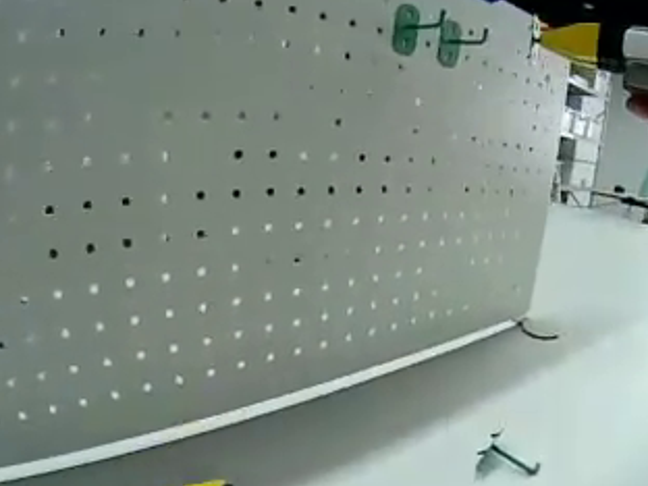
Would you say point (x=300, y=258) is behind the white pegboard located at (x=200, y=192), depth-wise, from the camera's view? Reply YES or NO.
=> YES.
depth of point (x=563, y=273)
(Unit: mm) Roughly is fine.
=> 779
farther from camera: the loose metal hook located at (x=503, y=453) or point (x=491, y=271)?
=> point (x=491, y=271)
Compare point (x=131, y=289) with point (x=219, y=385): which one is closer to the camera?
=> point (x=131, y=289)
